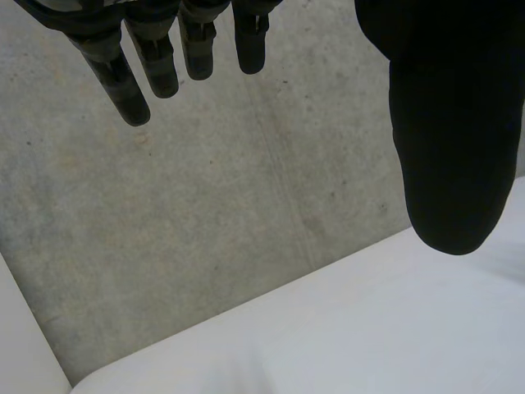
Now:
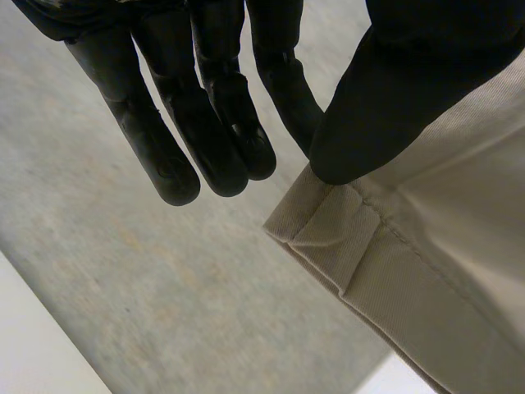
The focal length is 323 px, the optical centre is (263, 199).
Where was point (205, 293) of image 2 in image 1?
[124, 158]
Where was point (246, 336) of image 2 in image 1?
[153, 216]
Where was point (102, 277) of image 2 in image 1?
[8, 95]
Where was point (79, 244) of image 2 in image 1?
out of view
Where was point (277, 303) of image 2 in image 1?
[197, 196]
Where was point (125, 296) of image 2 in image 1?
[31, 128]
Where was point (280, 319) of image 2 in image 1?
[194, 213]
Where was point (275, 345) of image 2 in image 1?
[180, 235]
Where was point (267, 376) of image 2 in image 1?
[162, 262]
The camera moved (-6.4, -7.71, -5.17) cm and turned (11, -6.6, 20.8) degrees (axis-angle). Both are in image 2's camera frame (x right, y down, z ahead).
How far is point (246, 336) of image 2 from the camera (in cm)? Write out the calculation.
Match in image 1: (153, 216)
Lens distortion: small
Corrected for the turn = (153, 216) rotated by (-11, 6.6, -20.8) degrees = (213, 309)
Shift in x = 213 - 246 = -33 px
Pixels from centre = 213 - 263 = -50 px
Depth = (focal length * move right - pixels from centre * move ahead) / shift = (323 * (-6.4) - (-50) * (-5.17)) / (-33) = (-2067.2 - 258.5) / (-33) = -2325.7 / (-33) = 70.5 cm
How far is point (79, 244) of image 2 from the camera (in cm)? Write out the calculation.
Match in image 1: out of view, so can't triangulate
Estimated depth ≈ 70.1 cm
